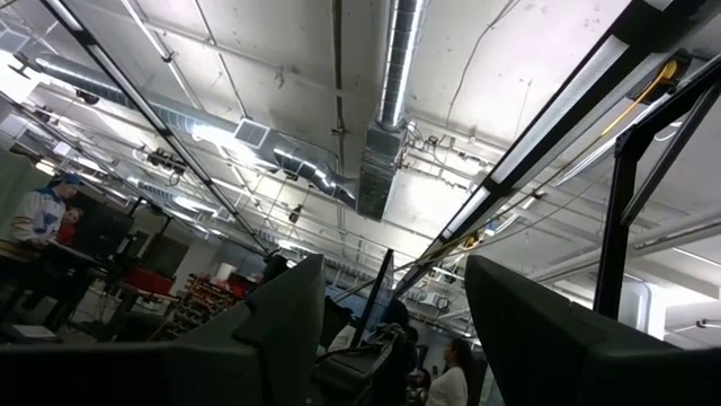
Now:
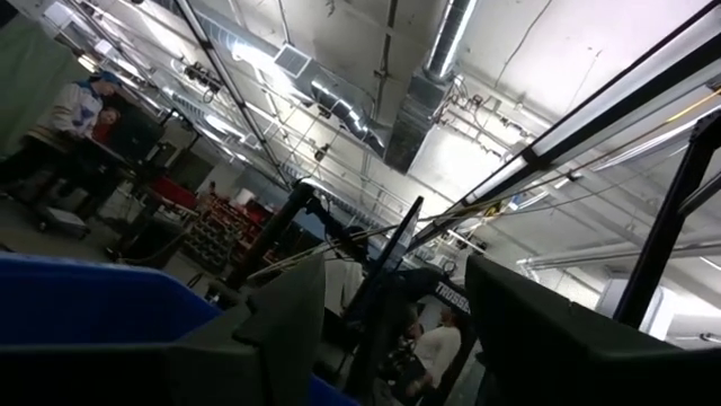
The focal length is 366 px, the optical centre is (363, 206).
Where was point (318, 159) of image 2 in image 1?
[293, 221]
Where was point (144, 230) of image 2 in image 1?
[123, 327]
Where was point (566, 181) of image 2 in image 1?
[532, 200]
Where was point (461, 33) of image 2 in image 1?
[404, 85]
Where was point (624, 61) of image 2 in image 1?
[553, 86]
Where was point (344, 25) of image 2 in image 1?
[296, 94]
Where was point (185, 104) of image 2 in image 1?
[152, 190]
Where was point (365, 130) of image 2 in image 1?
[333, 185]
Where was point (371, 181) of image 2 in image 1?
[348, 233]
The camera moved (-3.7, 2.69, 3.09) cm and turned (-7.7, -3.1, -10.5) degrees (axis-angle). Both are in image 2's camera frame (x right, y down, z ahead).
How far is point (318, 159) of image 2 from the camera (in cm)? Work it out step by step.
In image 1: (293, 221)
Lens distortion: small
With the camera's turn undone = (293, 221) rotated by (7.7, 3.1, 10.5) degrees = (316, 161)
Shift in x = 316 - 318 = -2 px, too small to triangulate
Depth by eye ≈ 588.8 cm
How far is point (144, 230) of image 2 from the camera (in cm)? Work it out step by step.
In image 1: (123, 327)
Lens distortion: small
With the camera's turn undone = (123, 327) rotated by (7.7, 3.1, 10.5) degrees = (144, 231)
Shift in y = 231 - 230 = 1 px, too small to triangulate
Depth by eye ≈ 435.4 cm
